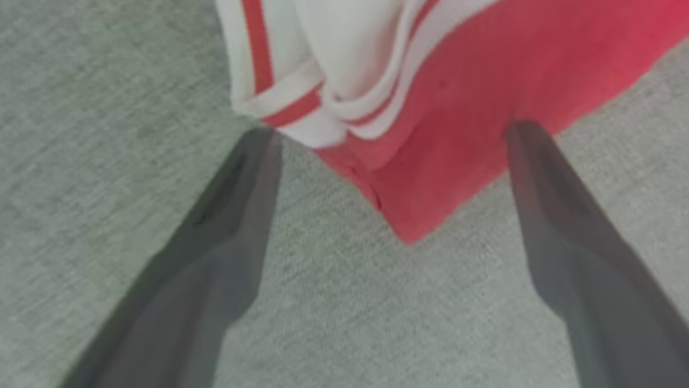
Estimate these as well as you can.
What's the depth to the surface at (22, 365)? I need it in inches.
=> 5.8 inches
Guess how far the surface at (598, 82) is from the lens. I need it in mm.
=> 119 millimetres
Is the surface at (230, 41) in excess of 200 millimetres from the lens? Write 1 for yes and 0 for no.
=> 0
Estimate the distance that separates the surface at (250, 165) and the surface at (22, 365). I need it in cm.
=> 8.9 centimetres
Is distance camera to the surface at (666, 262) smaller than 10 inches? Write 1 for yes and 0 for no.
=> 1
